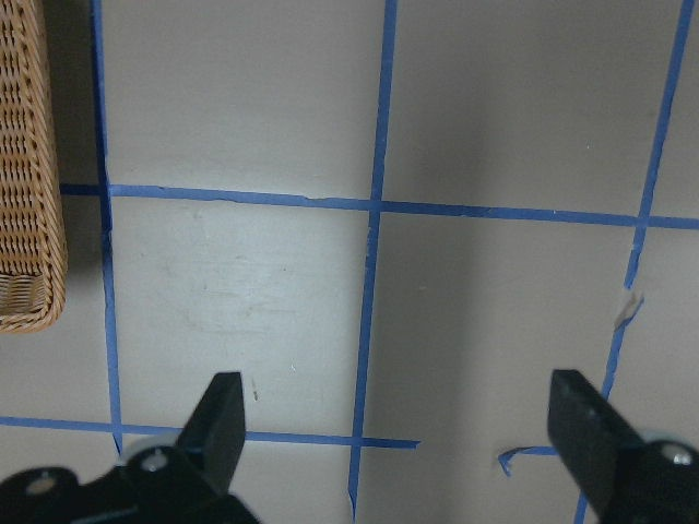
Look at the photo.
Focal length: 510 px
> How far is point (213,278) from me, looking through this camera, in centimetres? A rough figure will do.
It's about 47 centimetres away.
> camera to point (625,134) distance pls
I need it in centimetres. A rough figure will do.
Point (625,134) sits about 44 centimetres away.
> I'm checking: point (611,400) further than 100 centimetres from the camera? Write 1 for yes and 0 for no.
0
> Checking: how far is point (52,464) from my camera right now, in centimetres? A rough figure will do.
Approximately 51 centimetres.
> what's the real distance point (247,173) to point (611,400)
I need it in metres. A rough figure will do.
It comes to 0.41 metres.
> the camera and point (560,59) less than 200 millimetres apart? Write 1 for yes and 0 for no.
0
